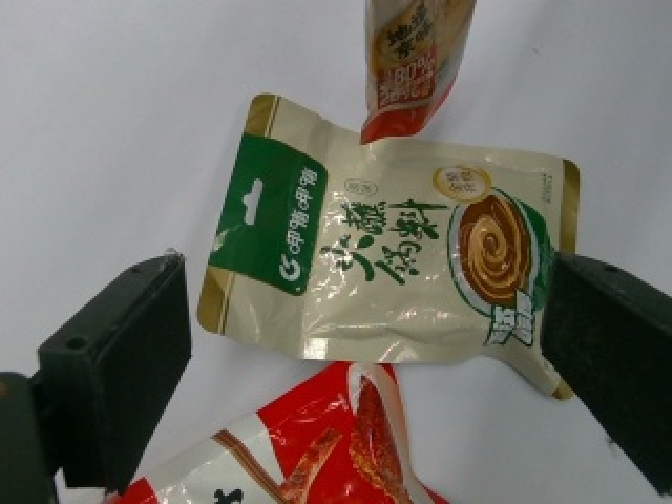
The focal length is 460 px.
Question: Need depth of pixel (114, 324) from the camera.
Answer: 68 mm or so.

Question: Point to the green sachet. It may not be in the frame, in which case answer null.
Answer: (376, 261)

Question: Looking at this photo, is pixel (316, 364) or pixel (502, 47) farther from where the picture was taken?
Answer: Pixel (502, 47), I'd say.

